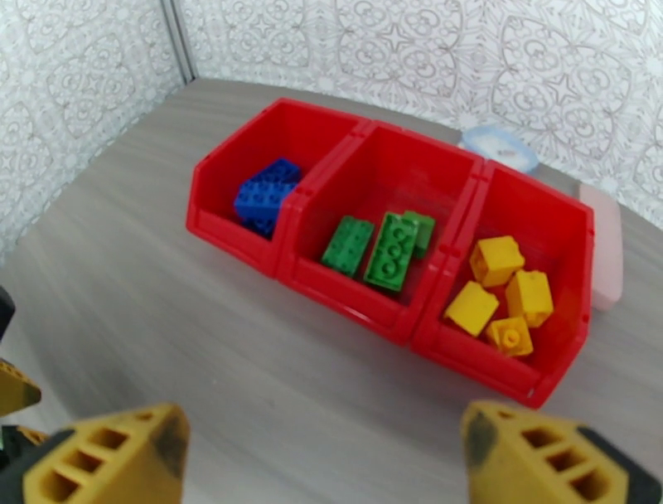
Query: To pan the camera from the blue brick located at 258,200 toward the green brick located at 427,223, which way should it turn, right or left? Answer in JSON.
Result: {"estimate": "right"}
Query: Between the blue brick located at 258,200 and the green lego located at 397,239, which would min() with key set to pixel x return, the green lego located at 397,239 or the blue brick located at 258,200? Answer in JSON.
Result: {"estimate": "the blue brick"}
Query: Which word, right or left, makes 'the green lego located at 397,239 is not to the ___ of the gripper' false from the camera's view? Answer in JSON.
Result: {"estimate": "right"}
